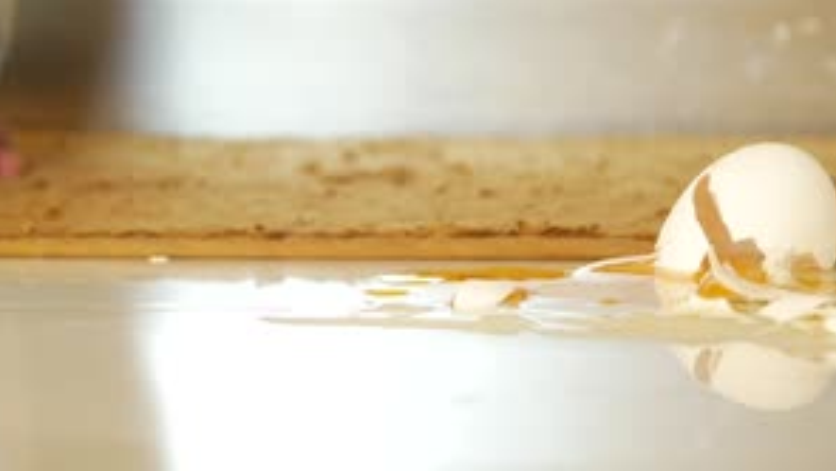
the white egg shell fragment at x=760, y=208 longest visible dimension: 44 millimeters
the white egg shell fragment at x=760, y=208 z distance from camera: 828 millimeters
